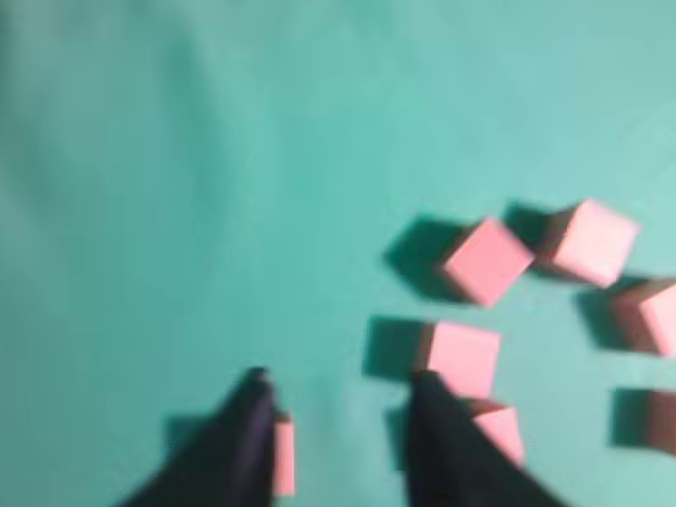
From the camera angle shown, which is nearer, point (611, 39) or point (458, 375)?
point (458, 375)

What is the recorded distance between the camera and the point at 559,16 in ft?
1.016

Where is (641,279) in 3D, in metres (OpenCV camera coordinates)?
(0.156, 0.013, 0.311)

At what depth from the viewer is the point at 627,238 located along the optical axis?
28.1cm

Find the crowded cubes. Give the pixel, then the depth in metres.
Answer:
(463, 359), 0.271 metres

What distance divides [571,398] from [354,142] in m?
0.170

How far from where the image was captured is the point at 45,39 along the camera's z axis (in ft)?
0.936

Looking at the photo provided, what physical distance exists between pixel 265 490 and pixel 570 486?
0.839ft

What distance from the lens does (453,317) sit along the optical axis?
0.993 ft

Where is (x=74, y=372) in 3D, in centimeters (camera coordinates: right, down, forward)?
(-12.2, 5.5, 28.4)

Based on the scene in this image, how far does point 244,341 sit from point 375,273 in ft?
0.235

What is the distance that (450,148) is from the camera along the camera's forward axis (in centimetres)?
30.5

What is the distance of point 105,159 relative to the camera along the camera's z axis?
28.7 centimetres

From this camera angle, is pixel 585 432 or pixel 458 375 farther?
pixel 585 432

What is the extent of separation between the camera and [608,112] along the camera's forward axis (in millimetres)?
310

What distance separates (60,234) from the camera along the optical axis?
0.933 ft

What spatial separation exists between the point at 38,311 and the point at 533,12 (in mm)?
285
